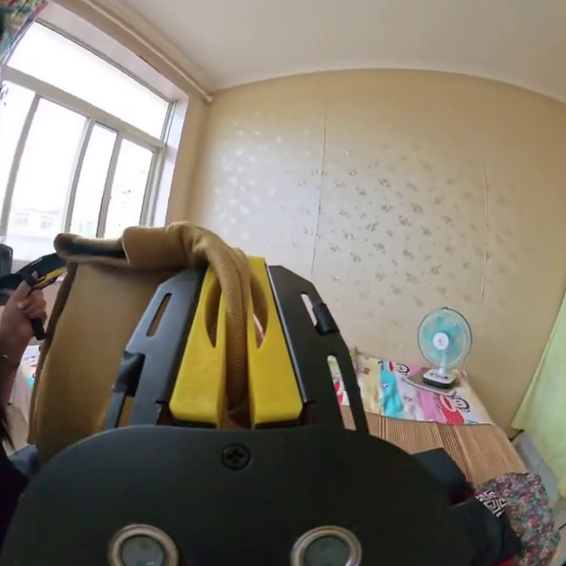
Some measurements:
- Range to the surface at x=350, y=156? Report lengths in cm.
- 199.5 centimeters
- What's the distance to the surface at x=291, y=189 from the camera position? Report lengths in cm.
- 215.7 centimeters
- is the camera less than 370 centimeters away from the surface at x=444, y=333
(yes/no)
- yes
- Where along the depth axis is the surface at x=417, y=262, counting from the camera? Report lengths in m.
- 1.865 meters
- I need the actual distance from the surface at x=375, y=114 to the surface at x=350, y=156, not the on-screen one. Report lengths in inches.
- 19.7 inches
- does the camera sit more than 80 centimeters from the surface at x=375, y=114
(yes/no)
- yes
